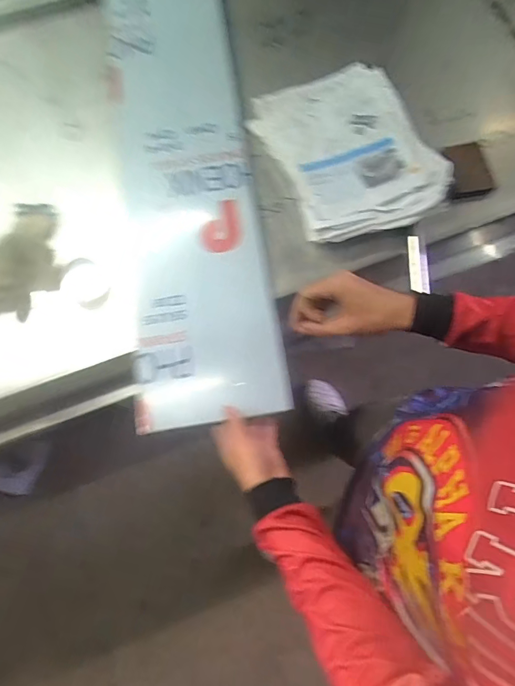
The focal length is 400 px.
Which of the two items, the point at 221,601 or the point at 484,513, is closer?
the point at 484,513

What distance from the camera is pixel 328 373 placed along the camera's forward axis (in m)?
1.468

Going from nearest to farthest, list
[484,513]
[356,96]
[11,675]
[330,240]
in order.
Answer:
1. [484,513]
2. [330,240]
3. [356,96]
4. [11,675]

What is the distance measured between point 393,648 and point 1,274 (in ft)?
2.330

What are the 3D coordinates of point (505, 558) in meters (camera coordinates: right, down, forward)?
(0.123, 0.107, 0.201)

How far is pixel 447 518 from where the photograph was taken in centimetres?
25.6

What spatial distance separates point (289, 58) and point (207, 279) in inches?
21.98

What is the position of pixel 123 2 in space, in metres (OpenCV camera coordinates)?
(-0.256, -0.651, 0.772)

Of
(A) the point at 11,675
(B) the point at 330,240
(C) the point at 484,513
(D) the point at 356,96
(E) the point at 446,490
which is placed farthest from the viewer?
(A) the point at 11,675

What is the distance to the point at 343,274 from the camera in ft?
1.584

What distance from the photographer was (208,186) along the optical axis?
683 millimetres

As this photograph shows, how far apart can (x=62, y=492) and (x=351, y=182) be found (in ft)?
4.350

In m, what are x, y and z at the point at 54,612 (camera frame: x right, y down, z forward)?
(-0.652, 0.866, 1.300)

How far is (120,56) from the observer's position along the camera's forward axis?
75.6 cm

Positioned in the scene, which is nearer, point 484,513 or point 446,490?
point 484,513

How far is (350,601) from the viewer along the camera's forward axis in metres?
0.393

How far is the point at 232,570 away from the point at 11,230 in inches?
46.86

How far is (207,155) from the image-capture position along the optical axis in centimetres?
69.9

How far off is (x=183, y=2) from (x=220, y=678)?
5.730 feet

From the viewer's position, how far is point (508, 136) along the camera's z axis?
0.733m

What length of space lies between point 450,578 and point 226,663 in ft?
4.434

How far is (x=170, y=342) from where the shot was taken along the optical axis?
0.634 m

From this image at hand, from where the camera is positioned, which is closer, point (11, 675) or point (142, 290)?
point (142, 290)
